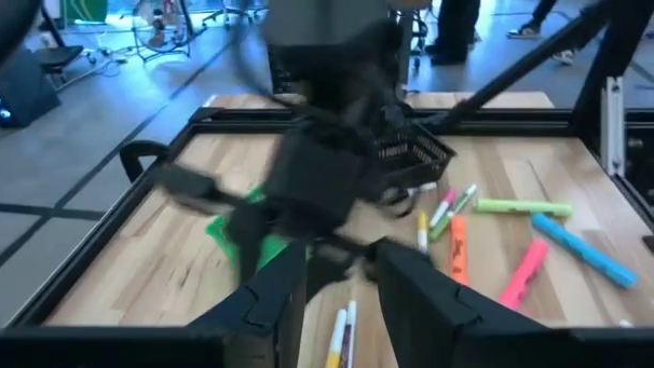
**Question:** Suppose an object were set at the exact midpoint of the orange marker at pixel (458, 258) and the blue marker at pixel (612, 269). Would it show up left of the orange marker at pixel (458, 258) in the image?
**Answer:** no

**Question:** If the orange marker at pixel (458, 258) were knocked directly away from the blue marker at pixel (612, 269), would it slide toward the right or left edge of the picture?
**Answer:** left

